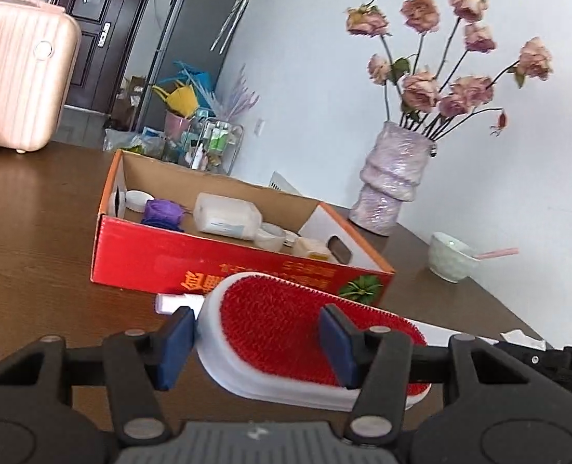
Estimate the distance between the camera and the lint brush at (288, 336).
It's about 14cm away.
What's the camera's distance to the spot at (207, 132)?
It's 214cm away.
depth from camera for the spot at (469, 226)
Somewhere near 87cm.
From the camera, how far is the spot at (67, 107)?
Maybe 402cm.
